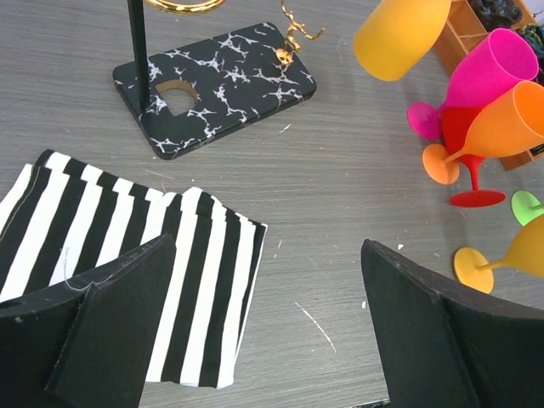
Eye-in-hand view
Prompt: How far does the arm still need to advance before the fingertips are even with the striped cloth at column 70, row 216? (Unit: mm)
Response: 138

Prompt: Gripper needs to go left or right to reach the striped cloth?
Response: left

